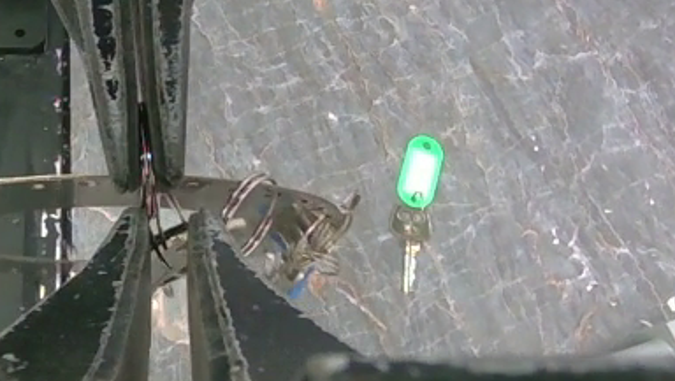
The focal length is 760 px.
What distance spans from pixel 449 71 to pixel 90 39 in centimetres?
41.5

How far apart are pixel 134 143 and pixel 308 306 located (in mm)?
307

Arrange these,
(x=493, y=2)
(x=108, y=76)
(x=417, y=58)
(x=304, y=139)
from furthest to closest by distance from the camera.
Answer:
1. (x=493, y=2)
2. (x=417, y=58)
3. (x=304, y=139)
4. (x=108, y=76)

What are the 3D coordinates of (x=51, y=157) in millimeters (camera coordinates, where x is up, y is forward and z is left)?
(18, 413, 163)

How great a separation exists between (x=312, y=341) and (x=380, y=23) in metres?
0.448

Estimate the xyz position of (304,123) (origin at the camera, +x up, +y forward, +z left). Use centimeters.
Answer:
(4.1, 47.1, 2.2)

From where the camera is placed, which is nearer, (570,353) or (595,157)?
(570,353)

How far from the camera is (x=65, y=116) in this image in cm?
42.5

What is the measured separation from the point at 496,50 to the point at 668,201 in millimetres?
140

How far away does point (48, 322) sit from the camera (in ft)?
0.279

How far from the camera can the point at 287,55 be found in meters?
0.485

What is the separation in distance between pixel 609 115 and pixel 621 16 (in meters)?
0.084

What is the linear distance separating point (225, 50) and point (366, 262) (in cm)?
15.6

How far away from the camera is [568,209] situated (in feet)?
1.652

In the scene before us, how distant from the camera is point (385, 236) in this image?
460mm

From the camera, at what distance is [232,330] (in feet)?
0.287

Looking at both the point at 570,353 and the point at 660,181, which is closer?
the point at 570,353

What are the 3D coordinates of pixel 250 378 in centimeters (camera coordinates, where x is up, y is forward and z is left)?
(-1.7, 7.1, 0.8)

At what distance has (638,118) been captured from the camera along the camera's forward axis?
0.546 metres

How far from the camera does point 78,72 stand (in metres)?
0.440

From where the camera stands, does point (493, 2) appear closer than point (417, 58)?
No

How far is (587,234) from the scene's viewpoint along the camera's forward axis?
501mm

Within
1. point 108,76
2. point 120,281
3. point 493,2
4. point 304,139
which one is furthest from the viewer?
point 493,2
